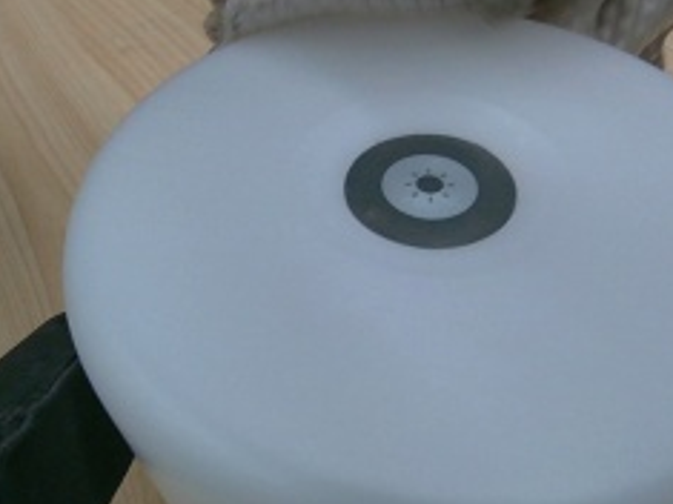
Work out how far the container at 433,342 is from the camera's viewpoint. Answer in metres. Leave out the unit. 0.059
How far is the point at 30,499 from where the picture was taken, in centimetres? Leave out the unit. 6.4
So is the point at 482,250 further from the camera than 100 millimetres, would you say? no
